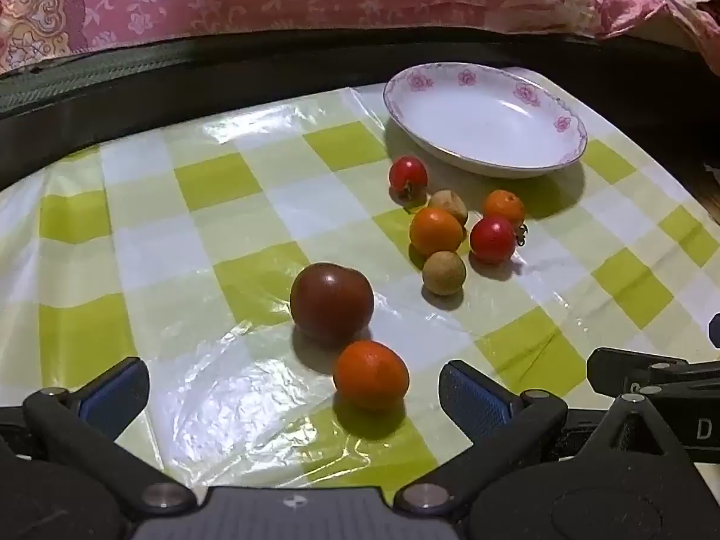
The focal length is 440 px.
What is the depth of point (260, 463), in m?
0.185
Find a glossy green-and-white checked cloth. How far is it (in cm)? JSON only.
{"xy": [165, 245], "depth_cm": 28.3}
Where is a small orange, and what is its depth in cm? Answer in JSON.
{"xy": [500, 202], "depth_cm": 27.5}
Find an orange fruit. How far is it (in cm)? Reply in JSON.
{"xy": [371, 374], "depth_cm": 18.6}
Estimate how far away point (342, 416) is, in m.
0.201
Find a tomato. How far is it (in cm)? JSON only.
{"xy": [494, 236], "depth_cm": 25.5}
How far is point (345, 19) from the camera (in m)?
0.389
